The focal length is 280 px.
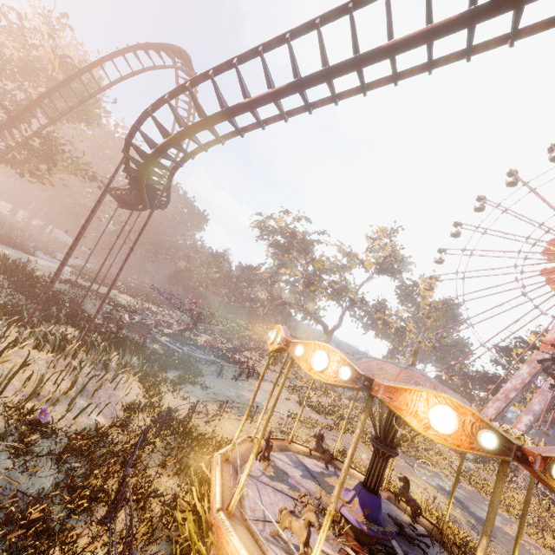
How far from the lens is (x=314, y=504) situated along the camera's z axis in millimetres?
7184

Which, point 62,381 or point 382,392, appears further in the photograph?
point 62,381

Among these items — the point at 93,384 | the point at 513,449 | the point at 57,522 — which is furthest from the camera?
the point at 93,384

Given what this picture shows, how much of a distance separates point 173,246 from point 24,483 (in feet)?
252

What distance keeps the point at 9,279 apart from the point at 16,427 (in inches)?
670

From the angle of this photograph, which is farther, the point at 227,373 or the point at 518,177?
the point at 518,177

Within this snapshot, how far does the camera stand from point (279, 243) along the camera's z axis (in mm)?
50250

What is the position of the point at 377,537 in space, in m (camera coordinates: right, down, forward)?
(2.28, 5.90, 6.31)

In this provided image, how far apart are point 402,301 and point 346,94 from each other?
237 ft

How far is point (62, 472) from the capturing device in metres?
6.59

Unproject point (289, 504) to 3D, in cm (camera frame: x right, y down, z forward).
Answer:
(29, 563, 689)

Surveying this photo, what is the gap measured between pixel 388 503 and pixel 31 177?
40476 mm

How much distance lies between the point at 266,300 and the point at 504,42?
5583 centimetres

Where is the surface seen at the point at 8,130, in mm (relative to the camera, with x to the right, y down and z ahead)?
(-20543, -11214, 21172)

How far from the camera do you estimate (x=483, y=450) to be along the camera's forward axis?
3.80 metres

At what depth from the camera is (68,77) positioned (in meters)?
19.7

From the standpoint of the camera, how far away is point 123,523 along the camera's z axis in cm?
646

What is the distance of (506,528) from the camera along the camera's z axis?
16984 mm

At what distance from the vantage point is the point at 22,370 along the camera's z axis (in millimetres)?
9391

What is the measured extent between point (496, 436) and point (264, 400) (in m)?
18.1

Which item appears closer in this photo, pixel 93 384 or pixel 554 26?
pixel 554 26

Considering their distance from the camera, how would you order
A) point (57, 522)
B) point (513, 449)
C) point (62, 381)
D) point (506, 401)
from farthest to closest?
point (506, 401)
point (62, 381)
point (57, 522)
point (513, 449)

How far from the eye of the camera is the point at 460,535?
34.6 ft
